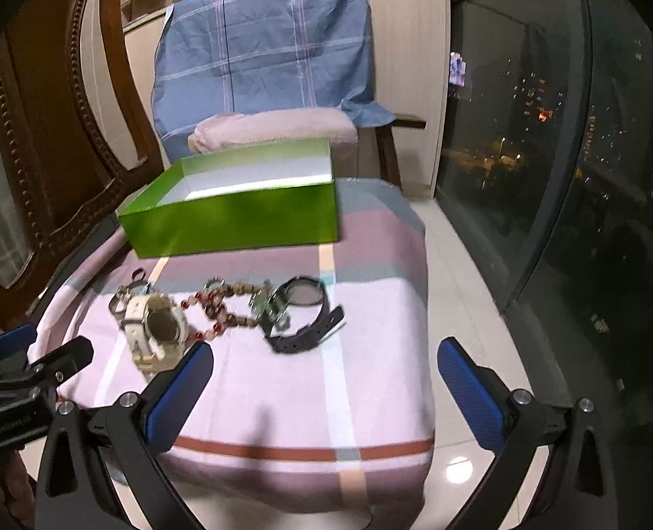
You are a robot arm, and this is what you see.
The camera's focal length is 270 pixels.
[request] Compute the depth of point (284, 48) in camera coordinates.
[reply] 808 mm
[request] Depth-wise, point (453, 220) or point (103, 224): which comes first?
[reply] point (103, 224)
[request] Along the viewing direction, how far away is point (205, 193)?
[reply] 437 mm
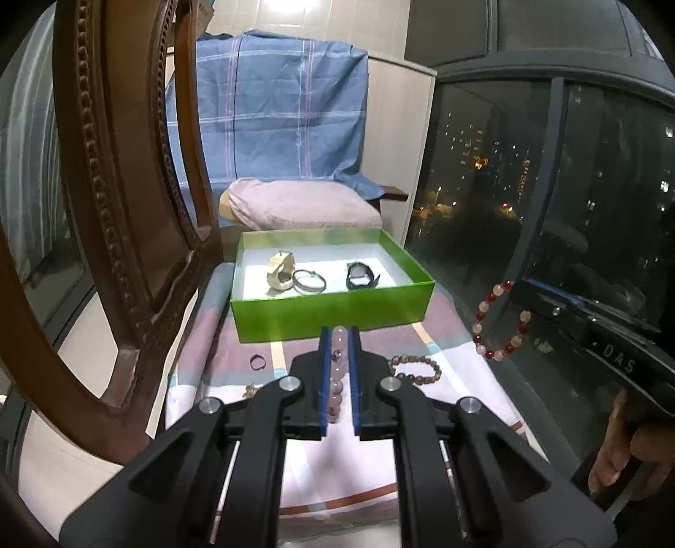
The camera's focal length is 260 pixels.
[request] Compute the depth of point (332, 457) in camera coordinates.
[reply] 197 mm
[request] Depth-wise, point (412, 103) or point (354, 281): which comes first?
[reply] point (354, 281)
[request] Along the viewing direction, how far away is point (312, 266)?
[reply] 493 mm
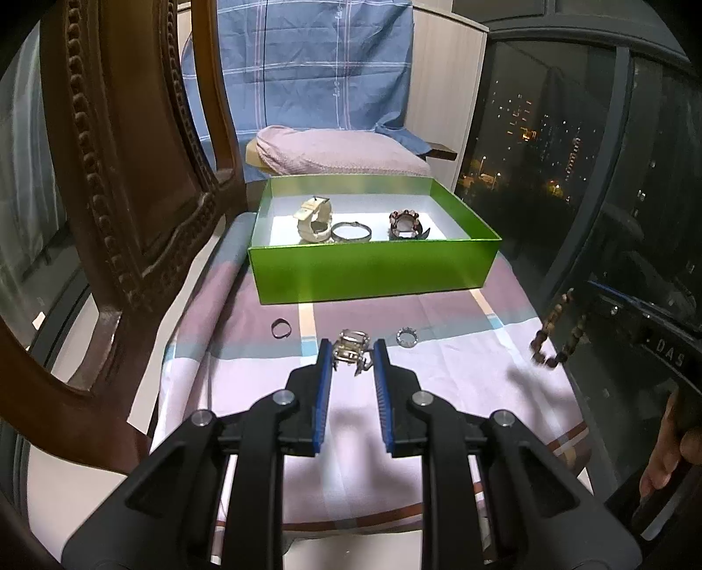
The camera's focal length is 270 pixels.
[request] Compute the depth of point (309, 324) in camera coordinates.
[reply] 262 mm
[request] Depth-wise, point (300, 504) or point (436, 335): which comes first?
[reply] point (300, 504)
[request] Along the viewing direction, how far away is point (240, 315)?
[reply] 261 mm
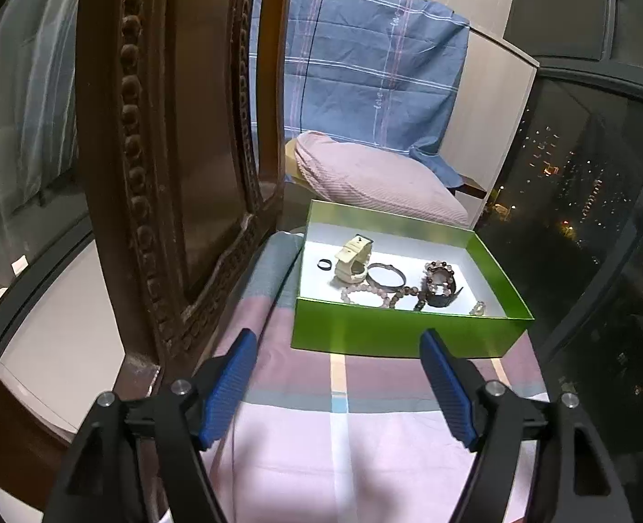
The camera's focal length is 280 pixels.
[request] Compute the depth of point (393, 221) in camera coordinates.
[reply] 407 mm
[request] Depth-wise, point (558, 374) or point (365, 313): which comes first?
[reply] point (365, 313)
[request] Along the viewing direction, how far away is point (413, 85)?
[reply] 872 mm
